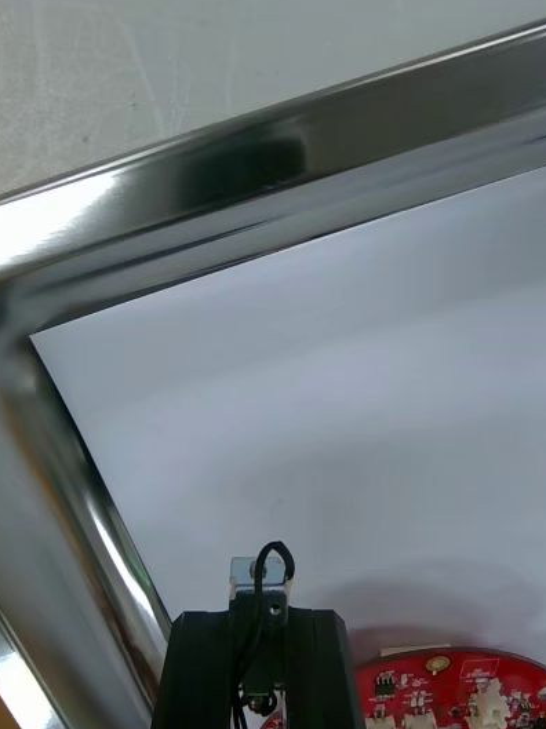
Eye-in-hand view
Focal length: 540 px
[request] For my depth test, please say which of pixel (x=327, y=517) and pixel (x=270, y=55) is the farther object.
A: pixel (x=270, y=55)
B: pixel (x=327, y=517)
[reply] B
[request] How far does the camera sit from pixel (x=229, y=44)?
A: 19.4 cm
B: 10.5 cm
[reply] B
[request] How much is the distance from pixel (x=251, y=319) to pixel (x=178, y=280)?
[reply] 1.8 cm.
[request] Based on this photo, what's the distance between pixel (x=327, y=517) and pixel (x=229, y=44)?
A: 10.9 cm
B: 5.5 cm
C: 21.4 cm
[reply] A
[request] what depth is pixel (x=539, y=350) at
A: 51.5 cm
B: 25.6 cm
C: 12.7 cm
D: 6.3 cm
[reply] C
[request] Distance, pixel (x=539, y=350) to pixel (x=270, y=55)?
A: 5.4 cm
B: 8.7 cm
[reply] B
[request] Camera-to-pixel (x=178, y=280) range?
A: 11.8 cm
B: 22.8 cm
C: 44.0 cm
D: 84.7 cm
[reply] A
